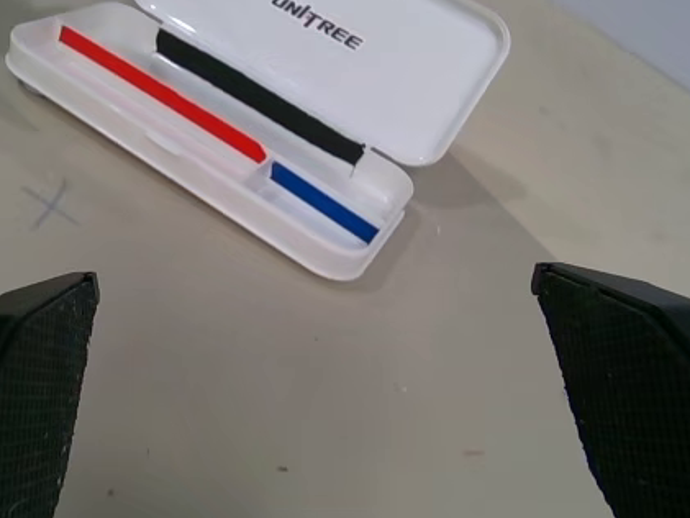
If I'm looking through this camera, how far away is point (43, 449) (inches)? 3.0 in
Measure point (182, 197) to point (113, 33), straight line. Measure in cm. 10.5 cm
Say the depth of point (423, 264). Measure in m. 0.294 m
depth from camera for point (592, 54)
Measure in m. 0.665 m
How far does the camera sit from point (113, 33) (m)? 0.308 m
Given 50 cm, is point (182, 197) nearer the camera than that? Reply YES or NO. YES
